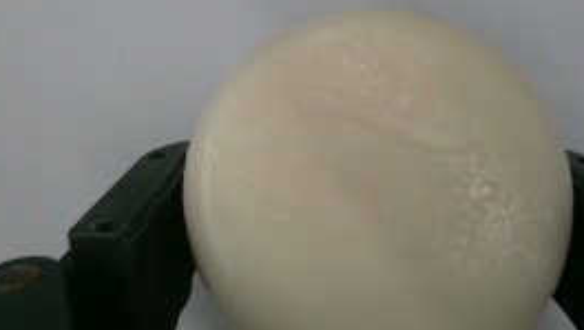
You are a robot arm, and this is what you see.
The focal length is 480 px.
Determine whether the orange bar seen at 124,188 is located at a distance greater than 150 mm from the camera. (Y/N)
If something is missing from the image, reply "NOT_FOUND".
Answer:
NOT_FOUND
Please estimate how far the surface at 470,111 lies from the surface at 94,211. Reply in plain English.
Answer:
I get 57 mm.
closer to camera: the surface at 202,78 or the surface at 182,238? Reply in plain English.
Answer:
The surface at 182,238 is nearer.
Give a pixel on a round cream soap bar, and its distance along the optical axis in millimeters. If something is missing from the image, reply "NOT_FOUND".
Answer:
379,191, 69 mm
